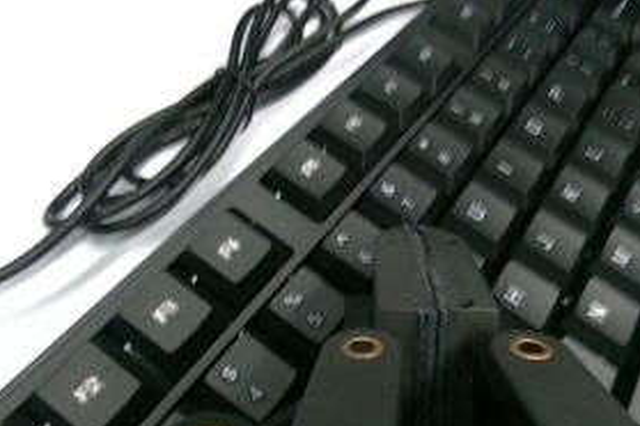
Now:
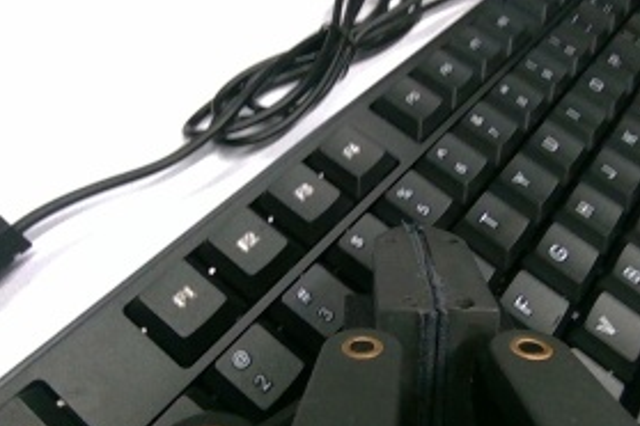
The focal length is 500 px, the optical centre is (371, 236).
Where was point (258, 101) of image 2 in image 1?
[137, 171]
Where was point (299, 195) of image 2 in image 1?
[162, 316]
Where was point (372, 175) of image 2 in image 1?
[258, 275]
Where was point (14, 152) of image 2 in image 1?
out of view
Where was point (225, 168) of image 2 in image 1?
[98, 259]
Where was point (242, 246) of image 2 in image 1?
[83, 396]
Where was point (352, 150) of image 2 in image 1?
[232, 245]
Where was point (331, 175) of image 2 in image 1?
[209, 278]
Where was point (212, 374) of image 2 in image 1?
on the gripper
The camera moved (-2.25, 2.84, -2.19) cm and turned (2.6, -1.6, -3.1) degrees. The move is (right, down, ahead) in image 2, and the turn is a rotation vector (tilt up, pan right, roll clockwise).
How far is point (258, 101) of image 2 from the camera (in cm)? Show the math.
Match in image 1: (137, 171)
Lens distortion: small
Without the rotation = (137, 171) rotated by (-2.6, 1.6, 3.1) degrees = (158, 183)
Parallax in x = 158 - 258 = -100 px
Pixels from centre = 158 - 371 = -213 px
Depth = (focal length * move right - pixels from centre * move ahead) / parallax = (500 * (-2.25) - (-213) * (-2.19)) / (-100) = (-1125 - 466.47) / (-100) = -1591.47 / (-100) = 15.9 cm
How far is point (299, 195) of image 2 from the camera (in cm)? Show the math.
Match in image 1: (162, 316)
Lens distortion: small
Without the rotation = (162, 316) rotated by (-2.6, 1.6, 3.1) degrees = (172, 327)
Parallax in y = 327 - 195 = 132 px
Pixels from centre = 327 - 236 = 91 px
Depth = (focal length * move down - pixels from centre * move ahead) / parallax = (500 * 2.84 - 91 * (-2.19)) / 132 = (1420 - (-199.29)) / 132 = 1619.29 / 132 = 12.3 cm
